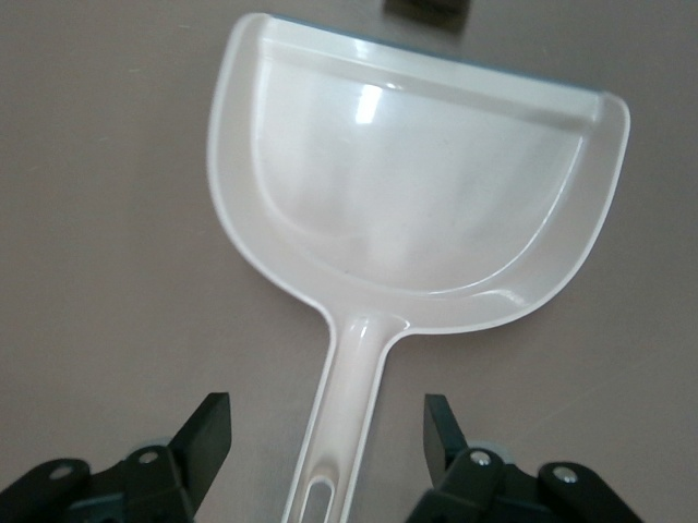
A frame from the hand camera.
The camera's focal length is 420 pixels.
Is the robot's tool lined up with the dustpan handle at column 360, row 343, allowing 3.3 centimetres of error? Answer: Yep
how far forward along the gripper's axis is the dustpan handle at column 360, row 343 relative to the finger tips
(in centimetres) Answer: Around 8.1 centimetres
